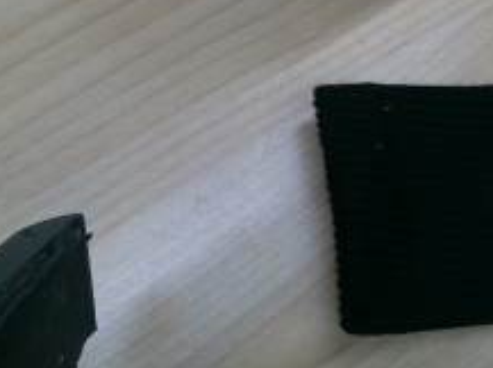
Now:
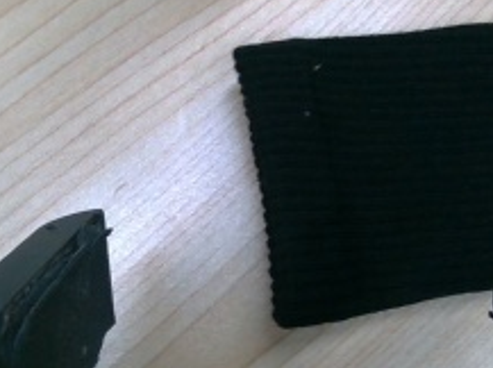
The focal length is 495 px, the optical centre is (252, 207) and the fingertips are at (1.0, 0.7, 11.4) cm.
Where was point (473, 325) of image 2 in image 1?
out of view
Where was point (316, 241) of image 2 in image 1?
[382, 260]
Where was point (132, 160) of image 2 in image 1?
[213, 177]
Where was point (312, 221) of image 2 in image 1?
[381, 240]
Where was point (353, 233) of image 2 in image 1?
[415, 256]
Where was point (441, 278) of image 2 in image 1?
[490, 305]
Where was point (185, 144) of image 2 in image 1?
[261, 167]
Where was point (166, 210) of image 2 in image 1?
[241, 224]
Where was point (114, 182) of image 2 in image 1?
[196, 195]
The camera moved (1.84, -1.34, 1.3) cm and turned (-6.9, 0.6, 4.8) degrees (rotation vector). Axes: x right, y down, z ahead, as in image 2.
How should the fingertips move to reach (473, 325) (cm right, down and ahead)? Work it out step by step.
Same point in image 1: out of view, so can't triangulate
Depth by eye ≈ 13.6 cm
Right of the camera = (x - centre x) * depth / focal length = (473 - 252) * 13.6 / 495 = 6.1 cm
Down from the camera = (y - centre y) * depth / focal length = (325 - 207) * 13.6 / 495 = 3.2 cm
From the fingertips = (right, down, depth) - fingertips = (6.1, 3.2, 13.6) - (1.0, 0.7, 11.4) = (5.1, 2.5, 2.2) cm
Would closing now pinch that exact spot? no
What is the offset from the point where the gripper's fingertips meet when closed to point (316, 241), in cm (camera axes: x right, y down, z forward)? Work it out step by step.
Same point in image 1: (382, 260)
Lens distortion: small
Corrected for the turn = (382, 260) rotated by (6.9, -0.6, -4.8) degrees = (377, 189)
Disparity in x = 377 - 316 = 61 px
Pixels from centre = 377 - 252 = 125 px
Depth = (focal length * move right - pixels from centre * move ahead) / disparity = (495 * 1.84 - 125 * 1.3) / 61 = (910.8 - 162.5) / 61 = 748.3 / 61 = 12.3 cm
Right of the camera = (x - centre x) * depth / focal length = (316 - 252) * 12.3 / 495 = 1.6 cm
Down from the camera = (y - centre y) * depth / focal length = (241 - 207) * 12.3 / 495 = 0.8 cm
From the fingertips = (right, down, depth) - fingertips = (1.6, 0.8, 12.3) - (1.0, 0.7, 11.4) = (0.6, 0.1, 0.9) cm
Would closing now pinch that exact spot? maybe
